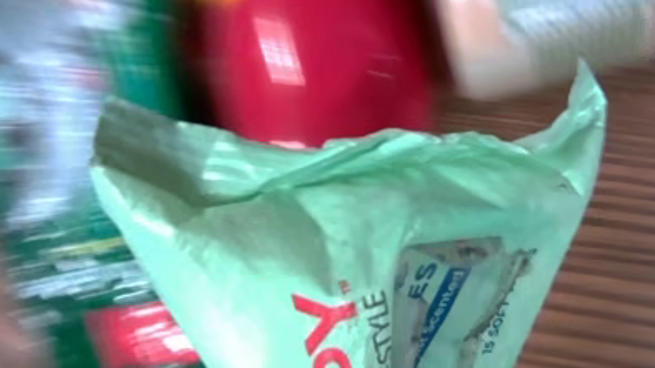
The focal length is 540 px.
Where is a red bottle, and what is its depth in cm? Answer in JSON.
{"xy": [315, 55], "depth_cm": 13.9}
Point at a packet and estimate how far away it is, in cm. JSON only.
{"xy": [367, 248], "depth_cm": 7.2}
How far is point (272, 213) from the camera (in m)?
0.074
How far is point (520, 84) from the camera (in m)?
0.144
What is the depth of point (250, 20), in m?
0.141
